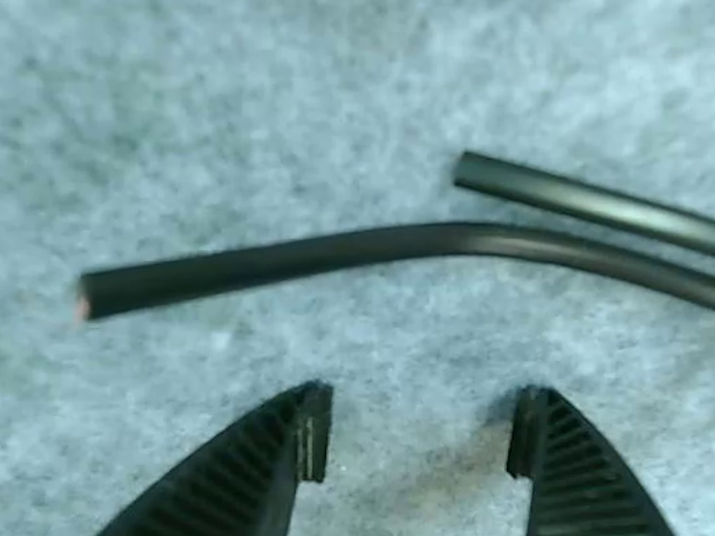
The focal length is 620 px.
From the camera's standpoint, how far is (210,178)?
0.145 m

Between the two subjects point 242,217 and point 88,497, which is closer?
point 242,217

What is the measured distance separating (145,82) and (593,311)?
11.9 centimetres

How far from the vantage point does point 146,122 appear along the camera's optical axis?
138mm

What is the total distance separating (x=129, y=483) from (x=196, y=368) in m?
0.052

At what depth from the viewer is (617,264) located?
140 mm

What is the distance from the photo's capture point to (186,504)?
95 mm

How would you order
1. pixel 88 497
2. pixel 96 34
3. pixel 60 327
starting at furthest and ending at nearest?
pixel 88 497, pixel 60 327, pixel 96 34

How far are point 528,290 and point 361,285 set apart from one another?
42mm

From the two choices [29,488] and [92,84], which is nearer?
[92,84]

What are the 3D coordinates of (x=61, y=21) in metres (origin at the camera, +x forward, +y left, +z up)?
(0.128, 0.059, 0.049)

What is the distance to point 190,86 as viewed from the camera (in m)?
0.135

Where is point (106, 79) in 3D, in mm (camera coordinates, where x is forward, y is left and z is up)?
(133, 53, 39)

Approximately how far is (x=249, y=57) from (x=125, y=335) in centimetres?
7.8

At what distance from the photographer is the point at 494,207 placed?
0.149m

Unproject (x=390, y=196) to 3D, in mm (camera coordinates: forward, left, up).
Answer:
(148, -8, 17)

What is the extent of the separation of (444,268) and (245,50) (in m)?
0.067

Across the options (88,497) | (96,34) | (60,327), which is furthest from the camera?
(88,497)

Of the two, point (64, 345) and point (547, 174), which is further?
point (64, 345)

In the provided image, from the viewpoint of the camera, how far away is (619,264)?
0.461ft

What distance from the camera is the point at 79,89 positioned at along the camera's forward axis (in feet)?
0.440

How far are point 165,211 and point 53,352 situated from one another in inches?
2.07

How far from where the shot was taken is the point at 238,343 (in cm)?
16.3
